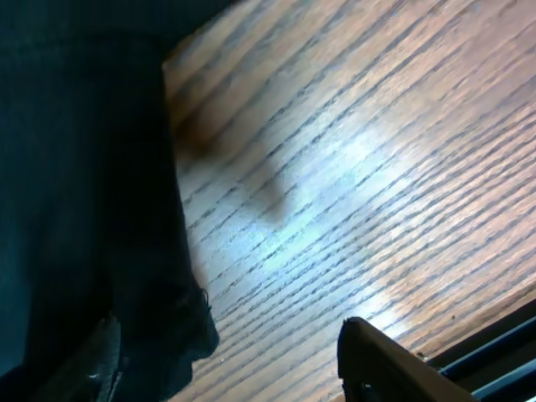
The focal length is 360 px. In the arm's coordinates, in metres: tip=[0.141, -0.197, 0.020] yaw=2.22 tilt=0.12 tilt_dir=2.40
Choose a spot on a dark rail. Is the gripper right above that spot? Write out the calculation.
Dark rail: at (533, 334)
Where the gripper would land: (218, 261)
Error right in the image ≈ 0.131 m
Error up in the image ≈ -0.042 m
Image right, in the arm's axes = (cos(yaw), sin(yaw)) = (cos(2.22), sin(2.22)) = (-0.605, 0.797)
Image up, in the arm's axes = (-sin(yaw), cos(yaw)) = (-0.797, -0.605)
Move = error right * image right + error up * image up = 0.131 * (-0.605, 0.797) + (-0.042) * (-0.797, -0.605) = (-0.046, 0.130) m
Target = tip + move = (0.141, -0.197) + (-0.046, 0.130) = (0.095, -0.067) m
Distance to move = sqrt((-0.046)^2 + 0.130^2) = 0.138 m
Lined up (within 0.02 m)? 0.138 >= 0.02, so no
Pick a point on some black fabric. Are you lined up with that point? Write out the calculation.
Black fabric: at (6, 190)
Where the gripper would land: (218, 261)
Error right in the image ≈ -0.061 m
Error up in the image ≈ 0.029 m
Image right, in the arm's axes = (cos(yaw), sin(yaw)) = (cos(2.22), sin(2.22)) = (-0.605, 0.797)
Image up, in the arm's axes = (-sin(yaw), cos(yaw)) = (-0.797, -0.605)
Move = error right * image right + error up * image up = -0.061 * (-0.605, 0.797) + 0.029 * (-0.797, -0.605) = (0.014, -0.066) m
Target = tip + move = (0.141, -0.197) + (0.014, -0.066) = (0.155, -0.263) m
Distance to move = sqrt(0.014^2 + (-0.066)^2) = 0.067 m
Lined up (within 0.02 m)? 0.067 >= 0.02, so no
